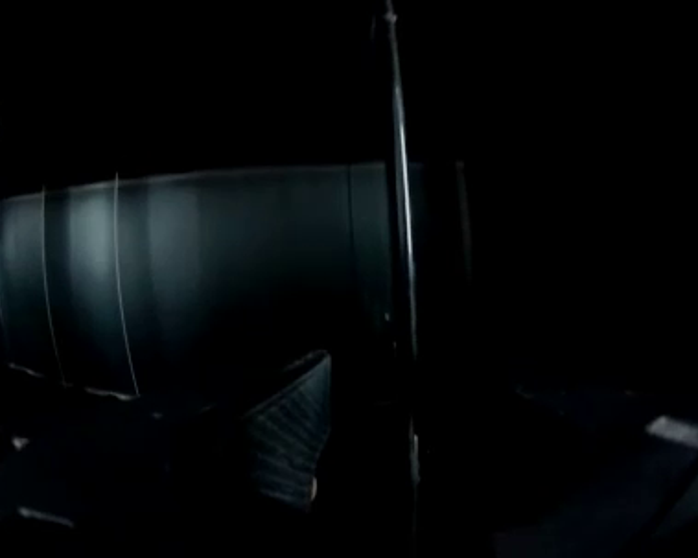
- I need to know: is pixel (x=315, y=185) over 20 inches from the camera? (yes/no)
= no
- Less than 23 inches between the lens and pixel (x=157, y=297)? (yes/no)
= yes
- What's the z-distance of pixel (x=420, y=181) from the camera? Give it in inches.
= 11.0
